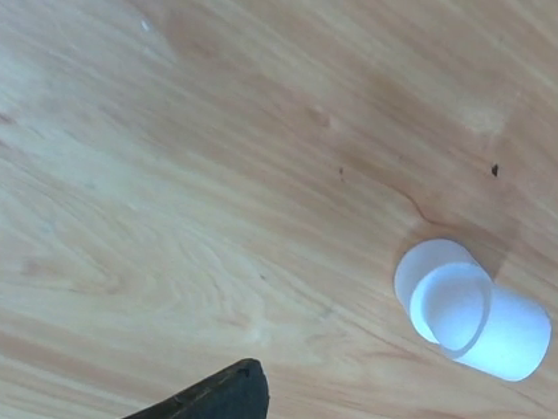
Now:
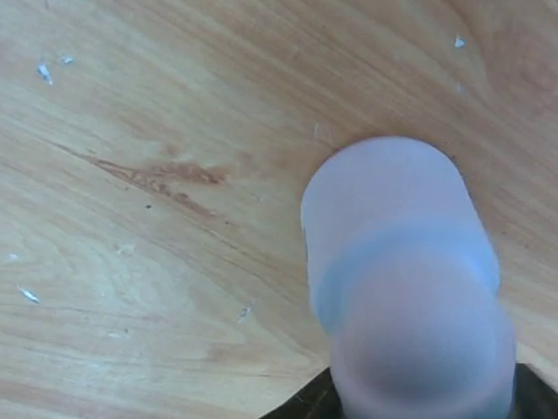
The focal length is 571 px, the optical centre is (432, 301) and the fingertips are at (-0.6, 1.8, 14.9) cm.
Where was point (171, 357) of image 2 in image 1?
out of view
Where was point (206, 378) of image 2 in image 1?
[26, 291]
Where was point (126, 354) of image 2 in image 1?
out of view
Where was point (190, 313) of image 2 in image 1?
[4, 228]
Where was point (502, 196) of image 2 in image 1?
[211, 132]
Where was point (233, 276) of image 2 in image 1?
[32, 196]
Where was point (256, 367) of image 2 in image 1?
[64, 282]
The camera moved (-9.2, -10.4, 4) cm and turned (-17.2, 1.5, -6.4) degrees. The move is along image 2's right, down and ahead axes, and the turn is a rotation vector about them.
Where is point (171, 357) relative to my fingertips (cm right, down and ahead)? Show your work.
Same point in image 1: out of view, so can't triangulate
Estimated depth ≈ 14.7 cm
Right of the camera = (x − centre x) × depth ÷ focal length = (171 − 432) × 14.7 ÷ 571 = -6.7 cm
Down from the camera = (y − centre y) × depth ÷ focal length = (357 − 301) × 14.7 ÷ 571 = 1.4 cm
Offset = (right, down, depth) − fingertips = (-6.7, 1.4, 14.7) − (-0.6, 1.8, 14.9) = (-6.1, -0.4, -0.2) cm
Would closing now pinch that exact spot? no
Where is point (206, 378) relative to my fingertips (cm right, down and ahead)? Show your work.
Same point in image 1: (26, 291)
Lens distortion: small
Corrected for the turn = (26, 291) rotated by (17.2, -1.5, 6.4) degrees = (-11, 60)
Parallax in y = 60 − 378 = -318 px
Pixels from centre = 60 − 301 = -241 px
Depth = (focal length × move down − pixels from centre × move ahead) ÷ parallax = (571 × (-10.4) − (-241) × 4) ÷ (-318) = (-5938.4 − (-964)) ÷ (-318) = -4974.4 ÷ (-318) = 15.6 cm
Right of the camera = (x − centre x) × depth ÷ focal length = (206 − 432) × 15.6 ÷ 571 = -6.2 cm
Down from the camera = (y − centre y) × depth ÷ focal length = (378 − 301) × 15.6 ÷ 571 = 2.1 cm
Offset = (right, down, depth) − fingertips = (-6.2, 2.1, 15.6) − (-0.6, 1.8, 14.9) = (-5.6, 0.3, 0.7) cm
Would closing now pinch that exact spot? no
